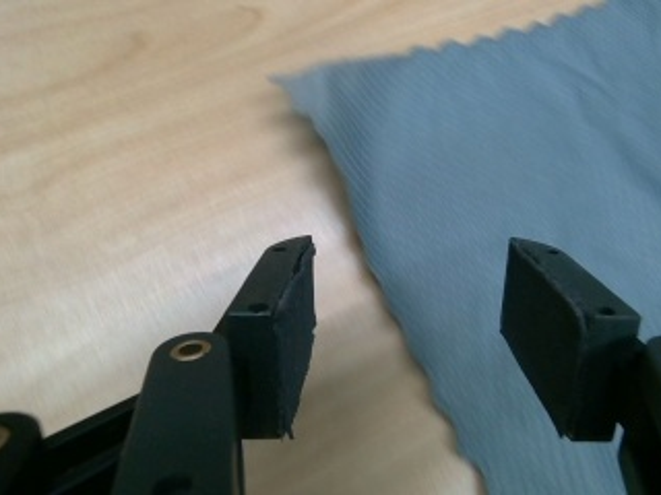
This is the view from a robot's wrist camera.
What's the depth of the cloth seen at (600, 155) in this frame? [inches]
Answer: Approximately 6.1 inches
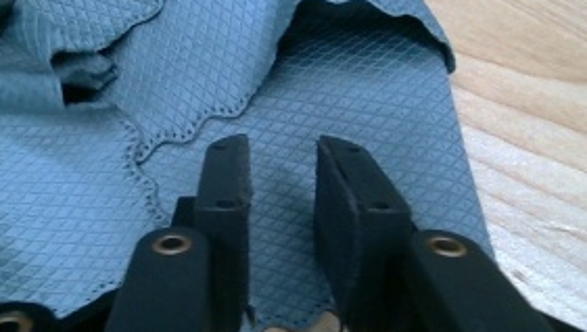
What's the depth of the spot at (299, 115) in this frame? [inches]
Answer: Approximately 4.2 inches
